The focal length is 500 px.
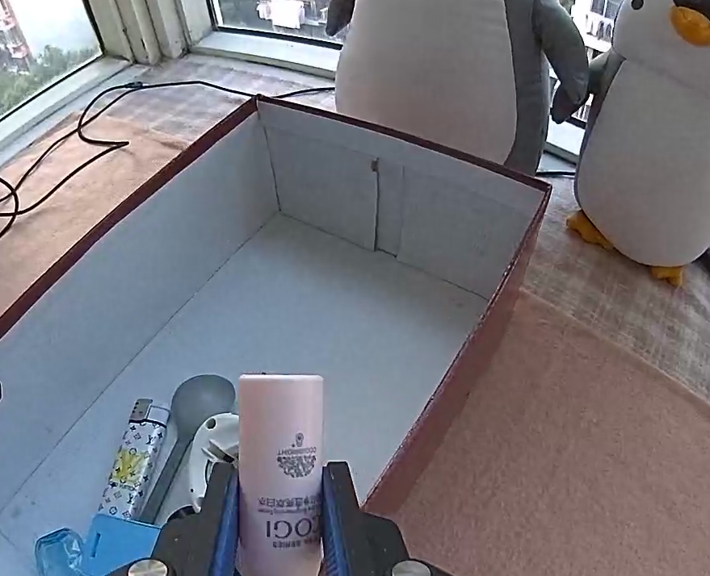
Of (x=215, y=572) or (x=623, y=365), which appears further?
(x=623, y=365)

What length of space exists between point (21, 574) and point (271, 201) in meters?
0.298

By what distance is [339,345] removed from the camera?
299mm

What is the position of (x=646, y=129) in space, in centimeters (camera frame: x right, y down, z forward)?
(19.6, -10.9, 28.0)

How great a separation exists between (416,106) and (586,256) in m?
0.168

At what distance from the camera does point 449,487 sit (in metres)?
0.244

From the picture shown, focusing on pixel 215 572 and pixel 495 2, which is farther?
pixel 495 2

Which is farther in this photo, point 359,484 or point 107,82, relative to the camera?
point 107,82

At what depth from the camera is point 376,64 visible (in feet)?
1.155

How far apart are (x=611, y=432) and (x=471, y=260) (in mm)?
136

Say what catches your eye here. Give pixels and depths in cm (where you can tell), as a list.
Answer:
- box [511, 290]
- pink tube [281, 475]: 10.6 cm

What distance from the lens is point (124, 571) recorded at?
0.223 feet

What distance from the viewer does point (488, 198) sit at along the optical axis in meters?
0.264

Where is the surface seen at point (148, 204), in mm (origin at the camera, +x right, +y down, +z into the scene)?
(-110, -48, 252)

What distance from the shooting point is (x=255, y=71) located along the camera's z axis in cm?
54.9

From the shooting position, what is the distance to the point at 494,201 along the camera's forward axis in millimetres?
263

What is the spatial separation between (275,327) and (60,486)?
6.53 inches

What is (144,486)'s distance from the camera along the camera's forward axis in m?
0.234
